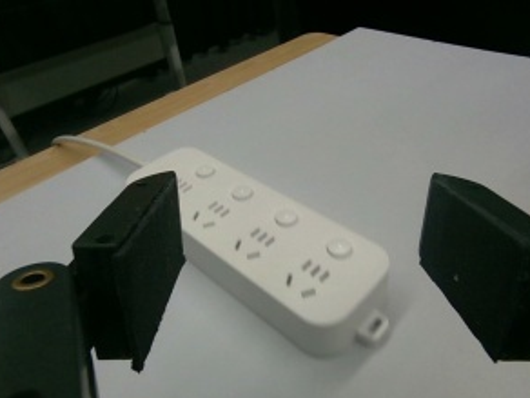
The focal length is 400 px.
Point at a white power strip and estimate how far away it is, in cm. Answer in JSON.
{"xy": [291, 262], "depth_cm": 22.9}
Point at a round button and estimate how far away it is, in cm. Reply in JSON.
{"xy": [340, 248], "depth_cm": 23.4}
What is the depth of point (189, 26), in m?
2.01
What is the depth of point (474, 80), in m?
0.46
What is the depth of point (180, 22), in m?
1.96
